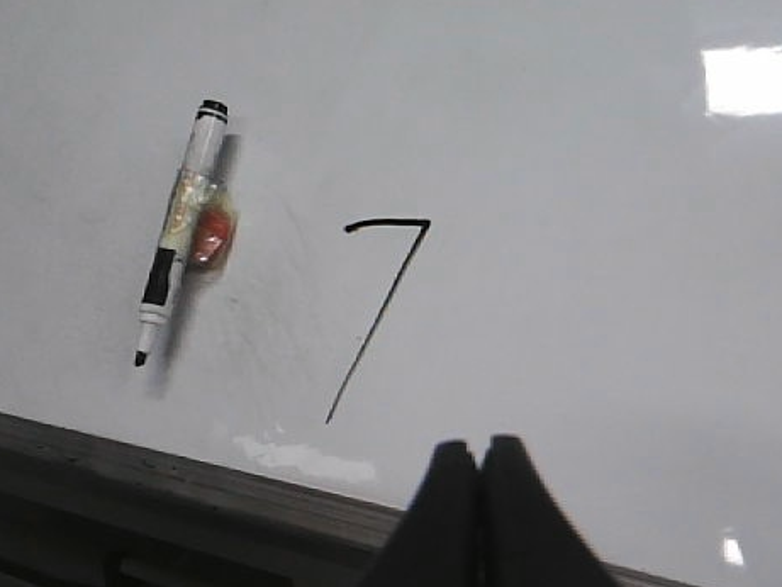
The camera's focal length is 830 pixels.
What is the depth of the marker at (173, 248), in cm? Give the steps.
True span ≈ 13.6 cm
Edges: (136, 365), (220, 103)
Span in pixels = sqrt((220 - 136)^2 + (365 - 103)^2) = 275 px
Depth = focal length * true span / span in pixels = 830 * 13.6 / 275 = 41.0 cm
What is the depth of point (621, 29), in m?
0.370
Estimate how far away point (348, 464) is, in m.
0.365
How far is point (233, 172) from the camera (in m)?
0.439
